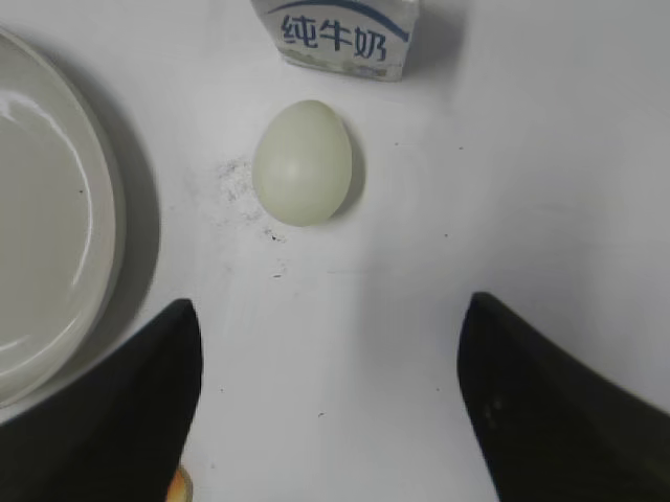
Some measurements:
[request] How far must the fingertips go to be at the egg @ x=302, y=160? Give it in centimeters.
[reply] about 11.6 cm
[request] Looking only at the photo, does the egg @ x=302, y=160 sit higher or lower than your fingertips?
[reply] higher
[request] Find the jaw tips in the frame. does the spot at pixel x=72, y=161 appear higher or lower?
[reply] higher
